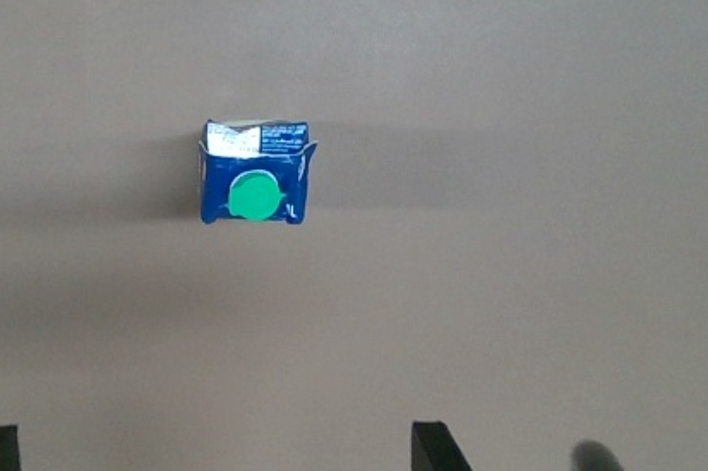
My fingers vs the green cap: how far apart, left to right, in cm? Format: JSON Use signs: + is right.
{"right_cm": 0.9}

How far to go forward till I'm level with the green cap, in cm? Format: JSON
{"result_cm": 26.7}

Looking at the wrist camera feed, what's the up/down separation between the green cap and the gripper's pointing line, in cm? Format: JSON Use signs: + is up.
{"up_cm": 3.0}

